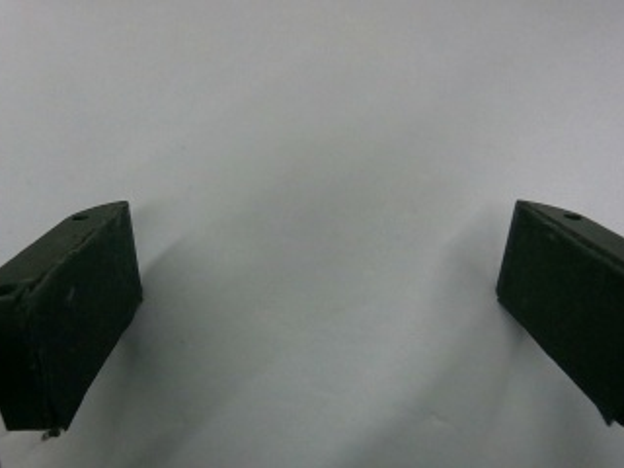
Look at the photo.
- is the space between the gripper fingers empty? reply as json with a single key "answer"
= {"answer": "yes"}
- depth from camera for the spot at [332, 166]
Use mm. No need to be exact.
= 115
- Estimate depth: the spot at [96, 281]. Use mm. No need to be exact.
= 69
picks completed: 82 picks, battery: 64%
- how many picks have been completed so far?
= 82 picks have been completed so far.
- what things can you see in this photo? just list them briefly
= two dark gripper fingers, a plain pale surface
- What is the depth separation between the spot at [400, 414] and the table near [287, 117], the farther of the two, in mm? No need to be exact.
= 28
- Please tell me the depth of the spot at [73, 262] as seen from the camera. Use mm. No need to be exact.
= 62
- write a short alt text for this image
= two black gripper fingers held open over a bare, pale grey surface.
